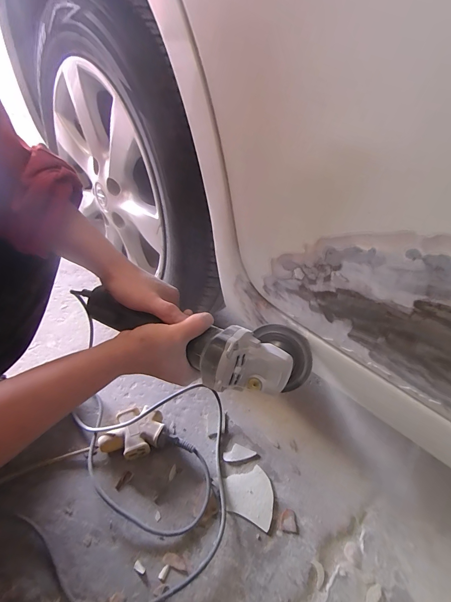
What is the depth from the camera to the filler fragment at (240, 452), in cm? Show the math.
Edge pixels: (222, 458), (259, 455)
Actual size across the line of sight ≈ 6.6 cm
Apparent size = sqrt((259 - 222)^2 + (458 - 455)^2) = 37 px
Focal length ≈ 310 px
Distance = focal length * actual size / apparent size = 310 * 6.6 / 37 = 55.3 cm
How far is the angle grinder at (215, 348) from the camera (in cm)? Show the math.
Edge pixels: (70, 292), (308, 344)
Actual size across the line of sight ≈ 30.6 cm
Apparent size = sqrt((308 - 70)^2 + (344 - 292)^2) = 244 px
Distance = focal length * actual size / apparent size = 310 * 30.6 / 244 = 38.9 cm
